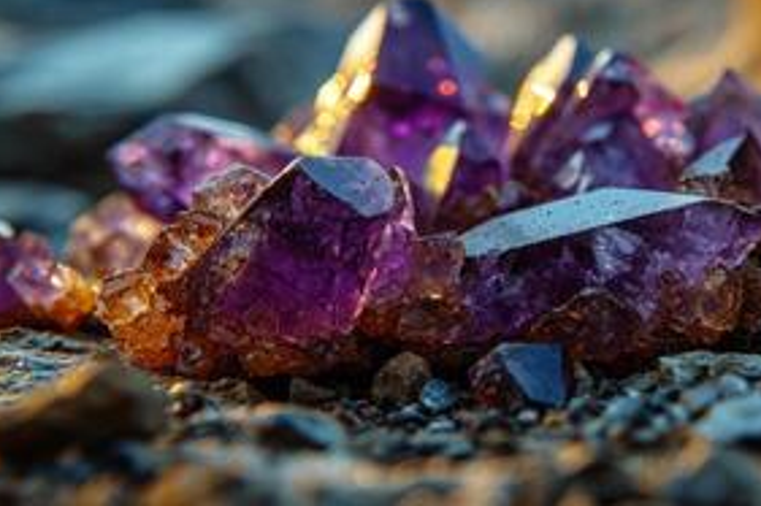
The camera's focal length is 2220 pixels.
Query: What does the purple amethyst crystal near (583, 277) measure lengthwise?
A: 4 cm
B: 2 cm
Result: A
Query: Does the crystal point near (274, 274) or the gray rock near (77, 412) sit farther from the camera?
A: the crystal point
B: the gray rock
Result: A
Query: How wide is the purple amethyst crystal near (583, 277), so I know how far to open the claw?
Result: 2 cm.
